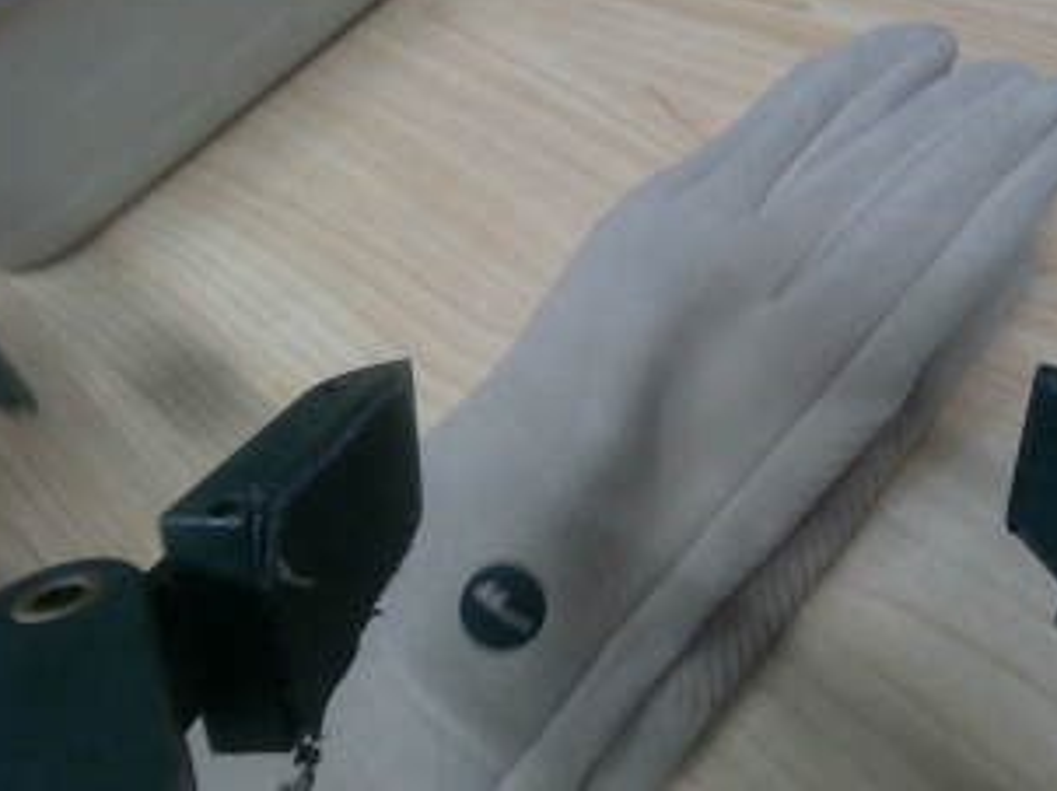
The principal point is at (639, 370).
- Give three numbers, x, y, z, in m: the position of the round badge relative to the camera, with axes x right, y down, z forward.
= -0.024, 0.041, 0.132
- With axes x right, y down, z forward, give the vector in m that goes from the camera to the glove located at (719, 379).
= 0.016, 0.002, 0.153
